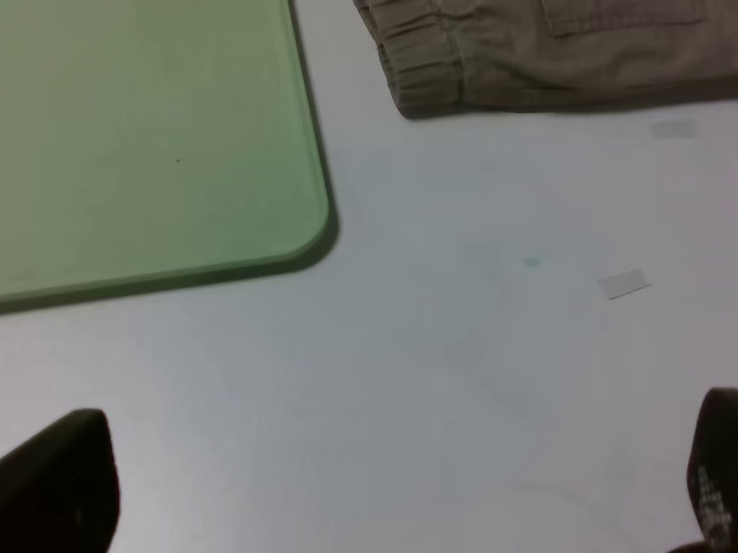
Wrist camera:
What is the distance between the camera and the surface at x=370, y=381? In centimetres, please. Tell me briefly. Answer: Its depth is about 36.1 centimetres.
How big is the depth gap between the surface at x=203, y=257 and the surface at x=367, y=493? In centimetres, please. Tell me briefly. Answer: It's 5.8 centimetres farther away.
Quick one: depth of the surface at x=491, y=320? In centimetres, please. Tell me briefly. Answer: 38.1 centimetres from the camera.
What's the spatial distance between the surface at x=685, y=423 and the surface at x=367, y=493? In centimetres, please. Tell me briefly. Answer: It comes to 16.3 centimetres.
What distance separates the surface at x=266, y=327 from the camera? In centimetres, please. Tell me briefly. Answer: Looks like 37.5 centimetres.
